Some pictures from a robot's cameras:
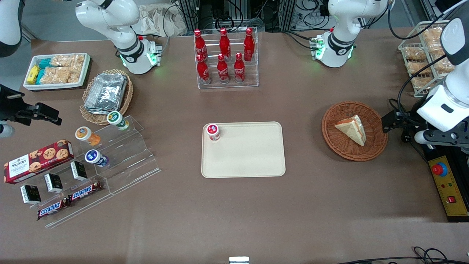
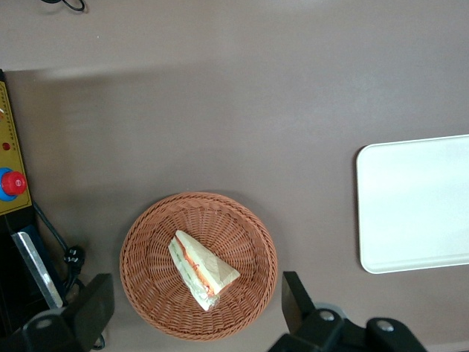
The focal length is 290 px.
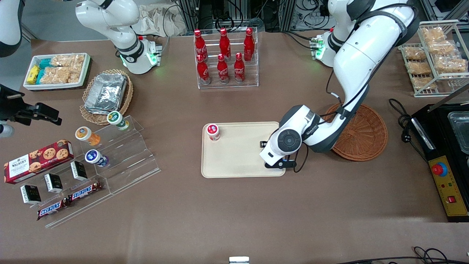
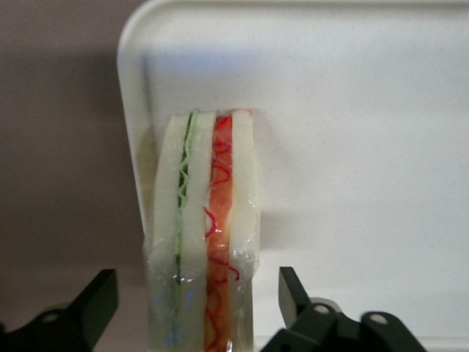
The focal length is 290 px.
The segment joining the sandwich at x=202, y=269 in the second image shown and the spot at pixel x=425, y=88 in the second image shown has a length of 53.4cm.
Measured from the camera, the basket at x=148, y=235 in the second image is 55.9cm away.
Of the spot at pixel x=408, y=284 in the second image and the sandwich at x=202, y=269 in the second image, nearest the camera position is the sandwich at x=202, y=269 in the second image.
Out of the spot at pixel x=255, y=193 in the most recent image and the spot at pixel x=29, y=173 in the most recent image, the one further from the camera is the spot at pixel x=29, y=173 in the most recent image.
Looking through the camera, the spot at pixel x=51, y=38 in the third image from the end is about 53.0cm away.
